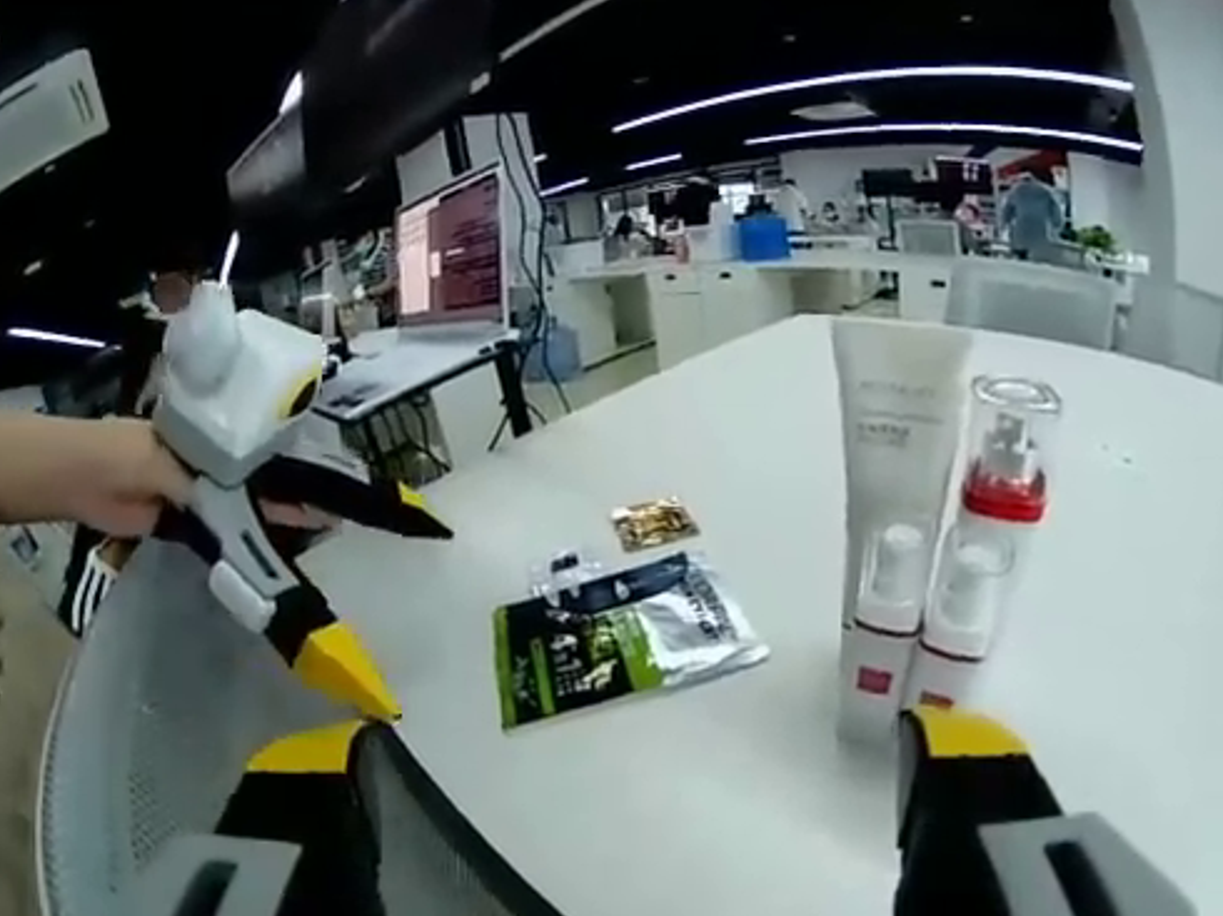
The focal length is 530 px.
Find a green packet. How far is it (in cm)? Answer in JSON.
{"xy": [655, 625], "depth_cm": 32.4}
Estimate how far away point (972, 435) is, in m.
0.18
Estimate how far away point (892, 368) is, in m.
0.19
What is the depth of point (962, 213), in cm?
333.3
